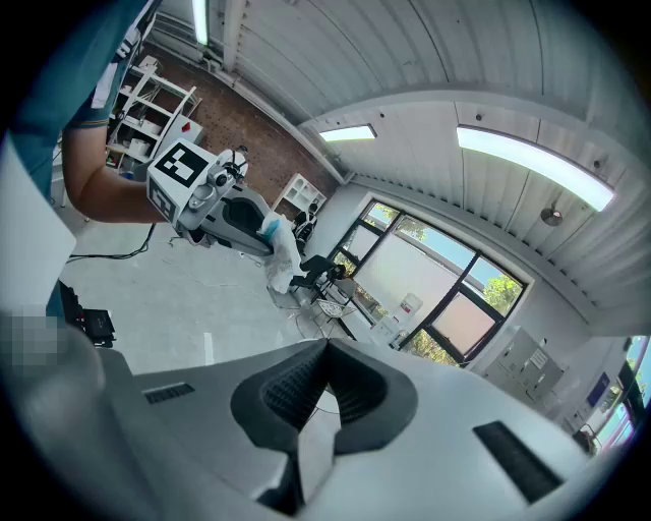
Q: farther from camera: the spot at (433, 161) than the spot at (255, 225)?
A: Yep
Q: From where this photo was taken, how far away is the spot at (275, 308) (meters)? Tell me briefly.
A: The depth of the spot at (275, 308) is 2.21 m.
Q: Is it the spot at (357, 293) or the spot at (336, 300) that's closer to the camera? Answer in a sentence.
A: Of the spot at (357, 293) and the spot at (336, 300), the lower depth value goes to the spot at (336, 300).
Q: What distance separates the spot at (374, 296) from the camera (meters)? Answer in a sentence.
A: The camera is separated from the spot at (374, 296) by 3.25 m.
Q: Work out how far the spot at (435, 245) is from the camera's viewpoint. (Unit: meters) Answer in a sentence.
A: Measured from the camera, the spot at (435, 245) is 2.74 m away.
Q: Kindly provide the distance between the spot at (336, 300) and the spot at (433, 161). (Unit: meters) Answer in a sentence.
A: Taking depth into account, the spot at (336, 300) and the spot at (433, 161) are 2.86 m apart.
